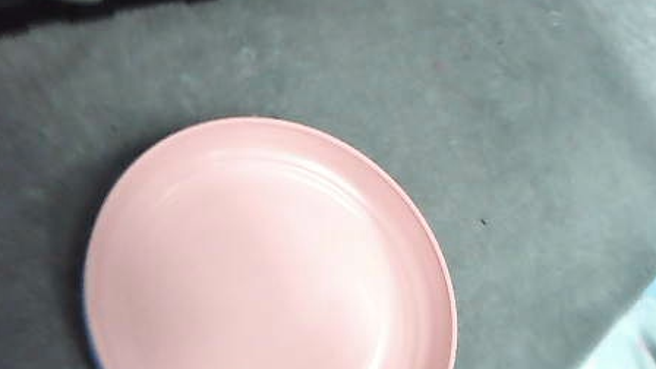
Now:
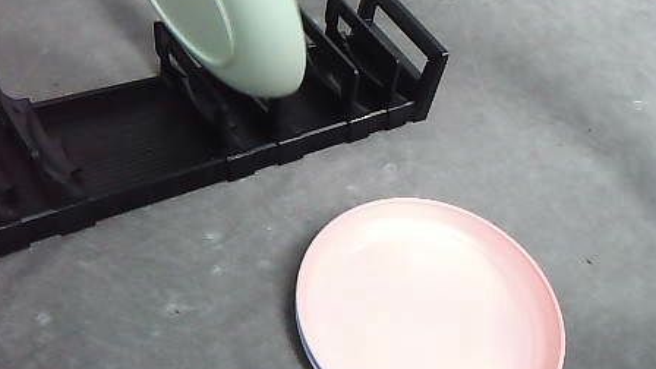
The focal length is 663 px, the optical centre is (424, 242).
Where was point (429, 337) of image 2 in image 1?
[282, 324]
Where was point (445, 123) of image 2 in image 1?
out of view
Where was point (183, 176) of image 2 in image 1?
out of view
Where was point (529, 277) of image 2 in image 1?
[419, 246]
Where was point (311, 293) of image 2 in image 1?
[110, 257]
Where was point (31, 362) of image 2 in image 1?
out of view
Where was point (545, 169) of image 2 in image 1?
[447, 88]
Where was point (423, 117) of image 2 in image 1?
out of view
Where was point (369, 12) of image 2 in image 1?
out of view
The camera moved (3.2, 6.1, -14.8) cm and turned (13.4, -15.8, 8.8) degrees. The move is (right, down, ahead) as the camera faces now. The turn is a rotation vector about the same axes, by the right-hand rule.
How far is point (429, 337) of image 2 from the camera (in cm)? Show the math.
In image 1: (282, 324)
Lens distortion: small
Corrected for the turn = (282, 324) rotated by (-13.4, 15.8, -8.8) degrees = (491, 494)
Disparity in y = 494 - 337 = 157 px
Pixels from centre = 494 - 242 = 252 px
Depth = (focal length * move down - pixels from centre * move ahead) / disparity = (663 * 6.1 - 252 * (-14.8)) / 157 = (4044.3 - (-3729.6)) / 157 = 7773.9 / 157 = 49.5 cm
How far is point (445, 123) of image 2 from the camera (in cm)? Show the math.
In image 1: out of view, so can't triangulate
Depth ≈ 66.4 cm
